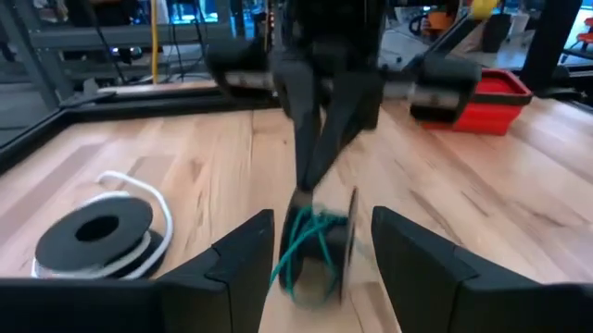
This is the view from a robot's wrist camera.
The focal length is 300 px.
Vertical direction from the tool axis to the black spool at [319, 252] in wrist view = down
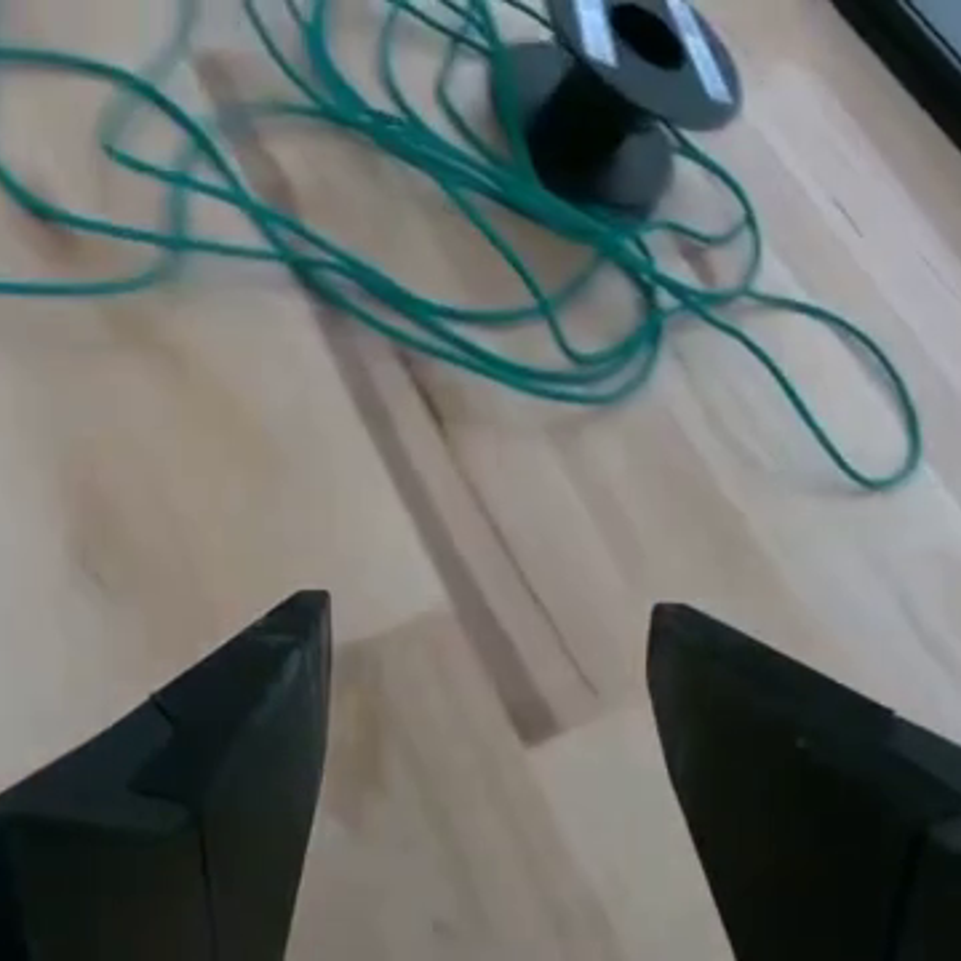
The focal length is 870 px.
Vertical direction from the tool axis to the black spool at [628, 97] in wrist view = up
